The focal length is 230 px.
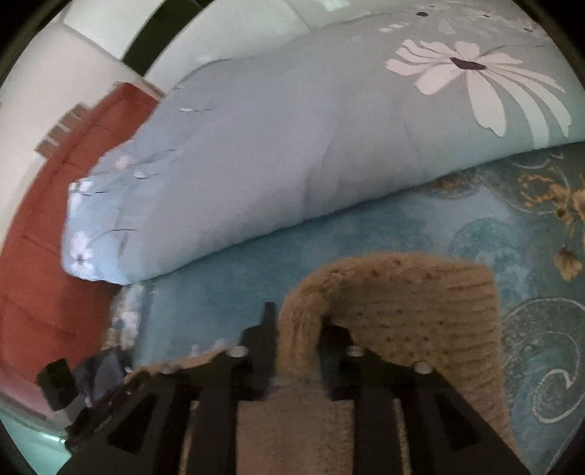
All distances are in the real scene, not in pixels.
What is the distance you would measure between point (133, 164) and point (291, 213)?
0.61 m

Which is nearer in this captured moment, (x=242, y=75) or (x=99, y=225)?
(x=99, y=225)

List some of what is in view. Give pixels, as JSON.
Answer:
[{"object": "sweater", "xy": [402, 292]}, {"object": "red-brown headboard", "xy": [39, 226]}]

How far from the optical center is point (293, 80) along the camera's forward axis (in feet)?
0.99

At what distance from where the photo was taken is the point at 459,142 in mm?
117

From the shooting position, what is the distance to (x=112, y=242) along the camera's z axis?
460 millimetres

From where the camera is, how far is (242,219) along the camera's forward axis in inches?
9.36

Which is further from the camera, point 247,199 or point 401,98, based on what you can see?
point 247,199

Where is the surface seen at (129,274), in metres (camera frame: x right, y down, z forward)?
(-0.397, 0.056, 0.452)

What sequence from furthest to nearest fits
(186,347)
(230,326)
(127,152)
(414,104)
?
(127,152), (186,347), (230,326), (414,104)

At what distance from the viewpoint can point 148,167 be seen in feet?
1.71

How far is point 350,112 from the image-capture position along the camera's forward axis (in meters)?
0.17

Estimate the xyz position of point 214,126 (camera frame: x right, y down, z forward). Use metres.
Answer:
(-0.171, -0.281, 0.429)

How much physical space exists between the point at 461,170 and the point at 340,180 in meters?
0.11

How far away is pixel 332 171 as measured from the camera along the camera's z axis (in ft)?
0.57

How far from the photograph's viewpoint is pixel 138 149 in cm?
55.2

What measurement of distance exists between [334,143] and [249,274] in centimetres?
16.3
